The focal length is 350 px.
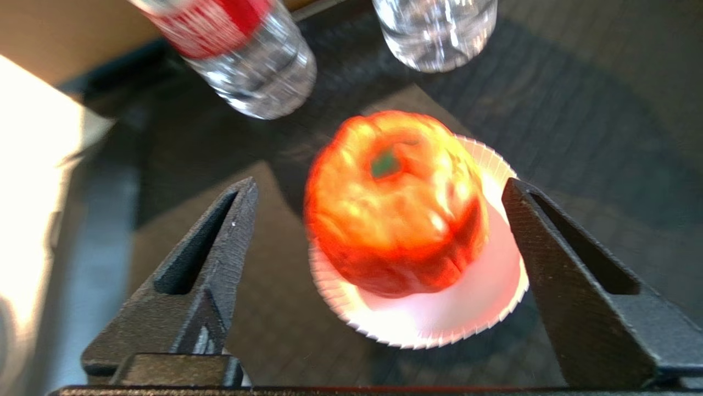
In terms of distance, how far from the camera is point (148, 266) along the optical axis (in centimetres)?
23.3

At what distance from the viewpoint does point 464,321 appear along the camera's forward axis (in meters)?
0.14

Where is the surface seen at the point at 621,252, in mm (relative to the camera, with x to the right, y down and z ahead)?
(109, 22, 143)

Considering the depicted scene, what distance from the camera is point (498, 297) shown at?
5.44 inches

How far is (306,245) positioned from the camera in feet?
0.65

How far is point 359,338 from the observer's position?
170 millimetres

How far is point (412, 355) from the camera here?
158 millimetres

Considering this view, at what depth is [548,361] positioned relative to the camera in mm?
139

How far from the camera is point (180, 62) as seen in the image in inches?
11.61
